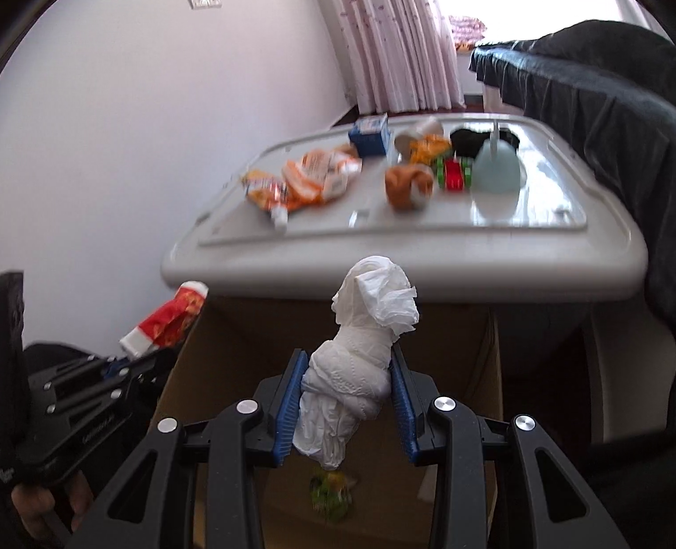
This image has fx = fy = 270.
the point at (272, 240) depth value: 12 inches
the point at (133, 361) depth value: 6 inches
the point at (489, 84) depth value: 29 inches
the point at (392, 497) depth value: 14 inches
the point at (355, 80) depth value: 68 inches
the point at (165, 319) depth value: 7 inches
